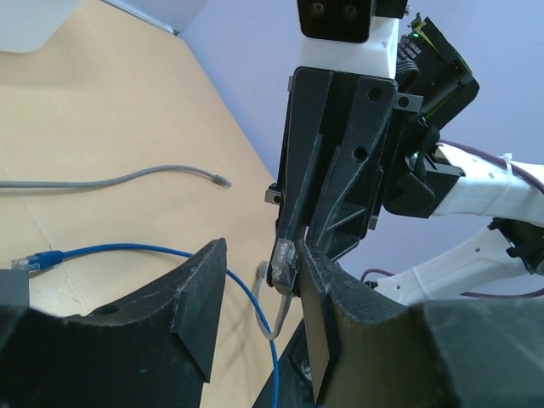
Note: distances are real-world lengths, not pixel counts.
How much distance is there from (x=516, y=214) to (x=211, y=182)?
446mm

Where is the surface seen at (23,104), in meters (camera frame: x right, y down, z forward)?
(-0.273, -0.114, 0.358)

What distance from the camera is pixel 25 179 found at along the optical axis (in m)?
0.315

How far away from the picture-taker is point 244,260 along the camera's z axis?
54.4 centimetres

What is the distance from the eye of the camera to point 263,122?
853 millimetres

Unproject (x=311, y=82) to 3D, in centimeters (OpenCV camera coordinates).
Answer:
(2.1, -7.1, 18.6)

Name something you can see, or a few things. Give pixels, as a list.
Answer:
- clear plug [282, 263]

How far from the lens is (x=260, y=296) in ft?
1.722

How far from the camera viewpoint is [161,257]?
1.327 feet

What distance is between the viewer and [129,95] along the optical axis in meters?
0.531

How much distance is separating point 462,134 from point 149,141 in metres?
0.631

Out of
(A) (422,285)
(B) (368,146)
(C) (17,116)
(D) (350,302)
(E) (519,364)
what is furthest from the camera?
(A) (422,285)

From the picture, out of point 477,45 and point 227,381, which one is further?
point 477,45

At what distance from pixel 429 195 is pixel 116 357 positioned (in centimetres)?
29.1

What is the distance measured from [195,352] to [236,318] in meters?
0.376

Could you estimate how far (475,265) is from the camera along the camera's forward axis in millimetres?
449

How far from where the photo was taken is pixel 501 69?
26.20 inches

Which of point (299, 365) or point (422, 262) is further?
point (422, 262)
